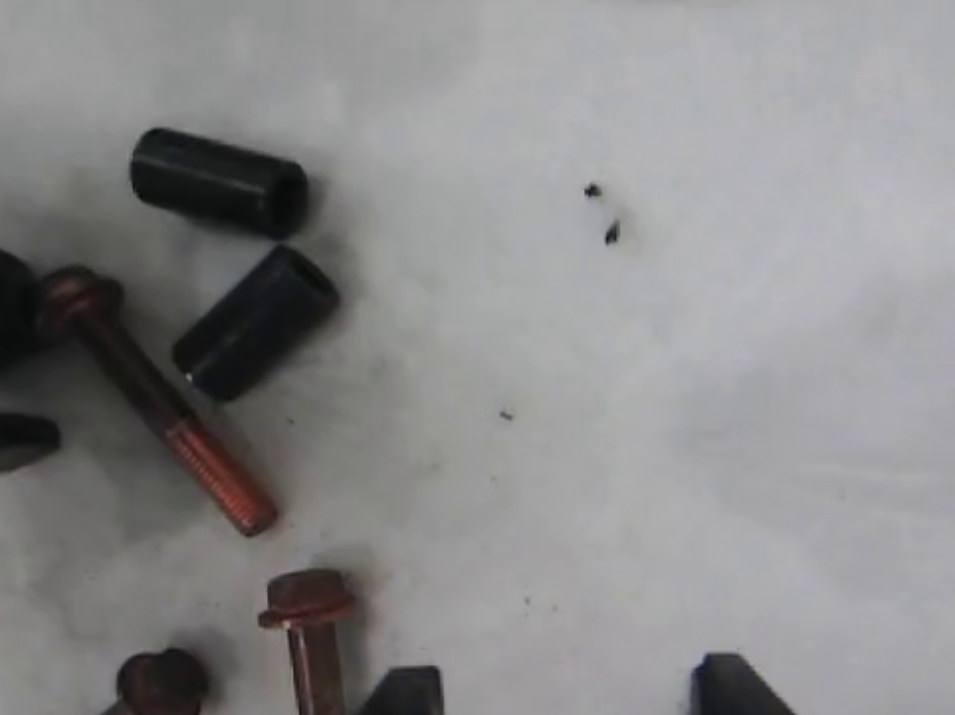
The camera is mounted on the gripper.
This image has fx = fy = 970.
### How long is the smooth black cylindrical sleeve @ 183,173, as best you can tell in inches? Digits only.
1.5

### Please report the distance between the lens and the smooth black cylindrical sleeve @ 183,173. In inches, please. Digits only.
8.1

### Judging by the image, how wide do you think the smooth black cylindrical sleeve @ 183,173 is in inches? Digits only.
0.6

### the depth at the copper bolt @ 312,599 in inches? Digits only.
8.0

